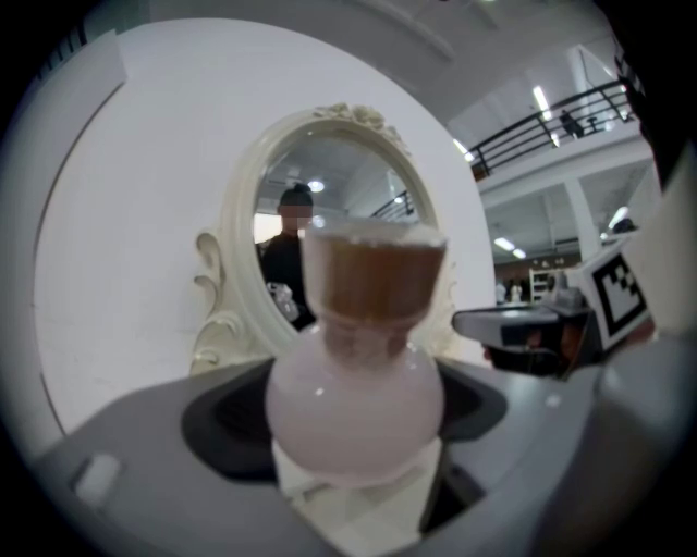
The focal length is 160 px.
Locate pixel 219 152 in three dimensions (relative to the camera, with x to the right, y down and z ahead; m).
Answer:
(-0.225, -0.219, 0.196)

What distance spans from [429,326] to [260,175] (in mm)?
479

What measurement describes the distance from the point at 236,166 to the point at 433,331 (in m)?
0.547

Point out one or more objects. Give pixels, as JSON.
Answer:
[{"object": "small container", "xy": [355, 408]}]

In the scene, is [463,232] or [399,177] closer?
[399,177]

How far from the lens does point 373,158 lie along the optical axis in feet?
1.265

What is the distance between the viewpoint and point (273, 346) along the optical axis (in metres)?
0.217

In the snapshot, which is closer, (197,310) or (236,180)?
(197,310)

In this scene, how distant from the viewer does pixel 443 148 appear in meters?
0.600

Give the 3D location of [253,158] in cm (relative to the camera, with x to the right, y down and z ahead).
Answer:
(-16.5, -20.6, 21.8)

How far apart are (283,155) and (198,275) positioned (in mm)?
266

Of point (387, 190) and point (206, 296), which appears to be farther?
point (387, 190)

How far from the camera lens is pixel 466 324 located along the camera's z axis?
0.143 meters

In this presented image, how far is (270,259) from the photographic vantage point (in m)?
0.248

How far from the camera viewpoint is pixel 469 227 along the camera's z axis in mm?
589

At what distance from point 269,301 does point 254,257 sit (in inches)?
2.74

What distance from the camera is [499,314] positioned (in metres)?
0.115

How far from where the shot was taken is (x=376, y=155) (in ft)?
1.286
